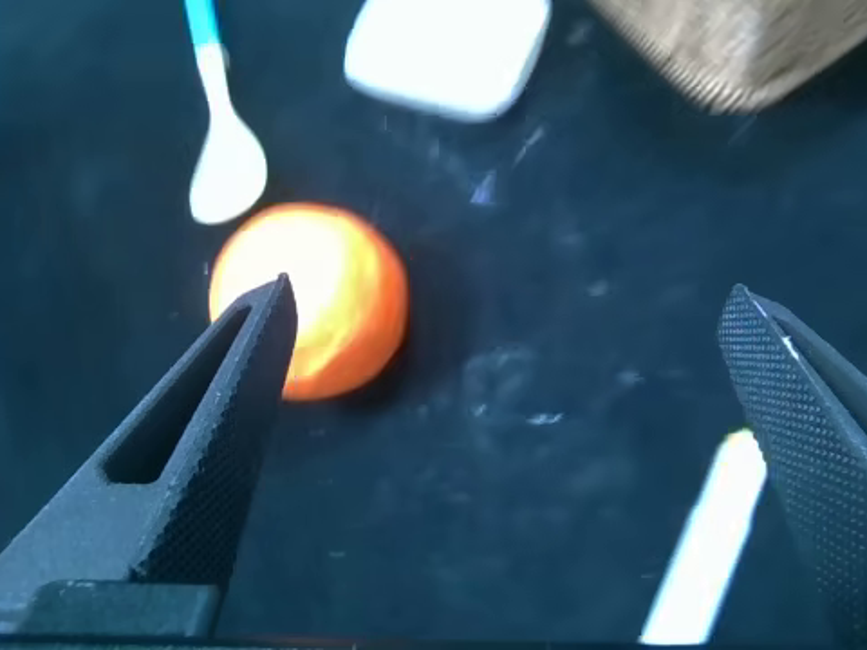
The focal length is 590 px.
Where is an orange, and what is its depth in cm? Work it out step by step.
Pixel: (306, 241)
Edge pixels: (246, 223), (382, 369)
Span in the image = √((382 − 246)² + (369 − 223)²) = 200 px
Physical span ≈ 7.8 cm
Depth = focal length × physical span / span in the image = 590 × 7.8 / 200 = 23.0 cm
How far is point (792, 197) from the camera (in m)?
0.23
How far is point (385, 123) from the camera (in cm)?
28.2
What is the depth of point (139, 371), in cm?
27.5
